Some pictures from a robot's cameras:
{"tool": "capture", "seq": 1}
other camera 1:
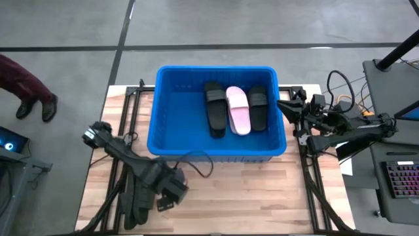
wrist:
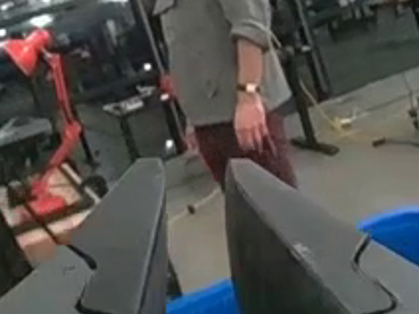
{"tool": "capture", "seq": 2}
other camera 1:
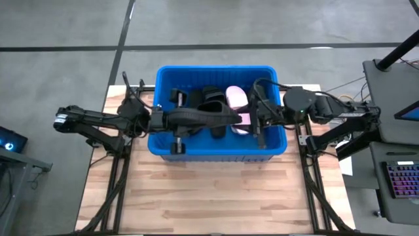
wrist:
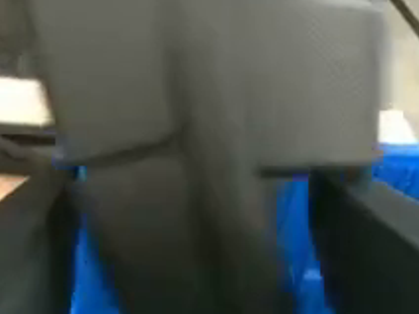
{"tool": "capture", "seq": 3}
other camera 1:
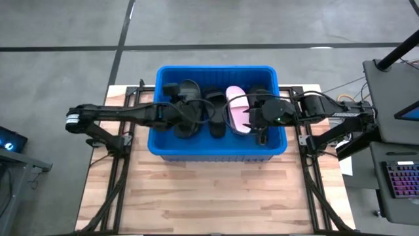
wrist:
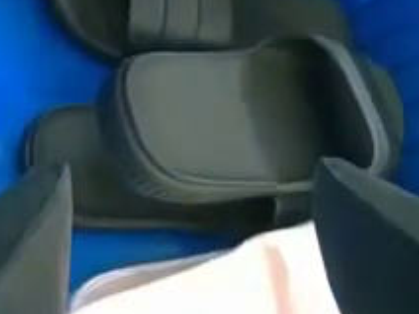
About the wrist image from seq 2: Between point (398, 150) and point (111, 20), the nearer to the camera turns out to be point (111, 20).
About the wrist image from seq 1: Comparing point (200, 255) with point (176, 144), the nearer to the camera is point (200, 255).
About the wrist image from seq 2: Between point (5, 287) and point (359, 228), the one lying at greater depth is point (359, 228).
